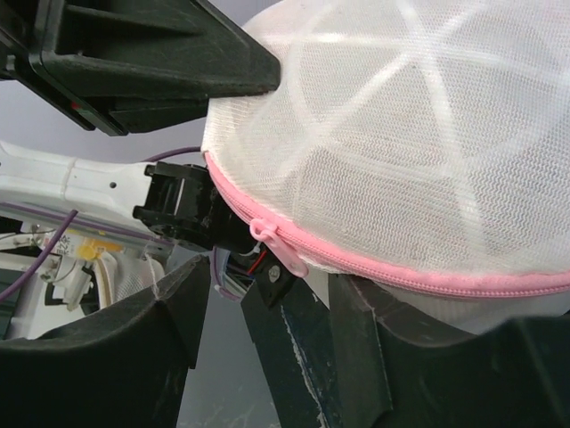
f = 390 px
The pink zipper at column 276, row 236 within 1cm of the fingers' ends? Yes or no?
=> No
